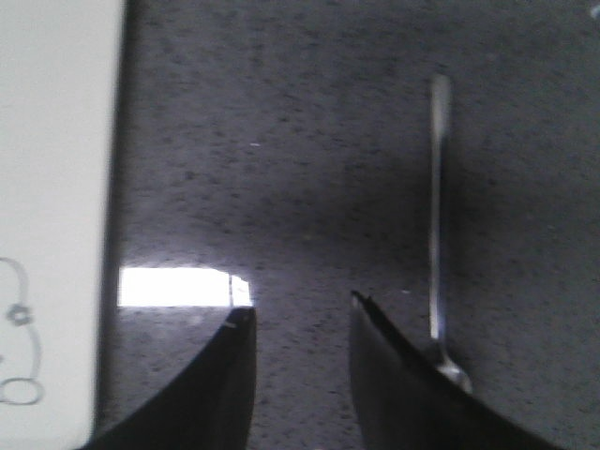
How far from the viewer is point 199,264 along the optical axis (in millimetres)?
229

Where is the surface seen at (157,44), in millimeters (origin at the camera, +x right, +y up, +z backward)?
(-67, 81, -223)

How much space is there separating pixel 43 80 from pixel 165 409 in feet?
0.661

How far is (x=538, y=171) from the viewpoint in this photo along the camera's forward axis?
0.773 feet

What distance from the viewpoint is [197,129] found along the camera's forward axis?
226mm

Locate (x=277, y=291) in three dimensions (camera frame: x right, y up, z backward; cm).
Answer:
(-1.0, -3.9, -23.2)

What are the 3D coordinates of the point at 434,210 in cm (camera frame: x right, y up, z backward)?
(6.9, 0.2, -23.3)

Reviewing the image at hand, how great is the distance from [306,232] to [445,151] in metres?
0.081

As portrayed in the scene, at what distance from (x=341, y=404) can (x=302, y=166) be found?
0.123 metres

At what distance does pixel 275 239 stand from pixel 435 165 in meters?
0.088

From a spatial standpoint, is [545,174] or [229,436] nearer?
[229,436]

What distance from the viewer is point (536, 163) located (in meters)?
0.235

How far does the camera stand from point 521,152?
235 millimetres

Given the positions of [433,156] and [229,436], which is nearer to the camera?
[229,436]

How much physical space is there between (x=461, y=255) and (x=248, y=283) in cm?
10.9

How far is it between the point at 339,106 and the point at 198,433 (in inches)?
7.37

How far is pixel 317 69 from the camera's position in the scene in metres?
0.227

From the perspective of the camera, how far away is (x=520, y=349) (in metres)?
0.240

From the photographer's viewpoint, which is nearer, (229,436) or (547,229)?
(229,436)

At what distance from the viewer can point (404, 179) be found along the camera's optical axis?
23.2cm

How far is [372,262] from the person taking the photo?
0.766 ft
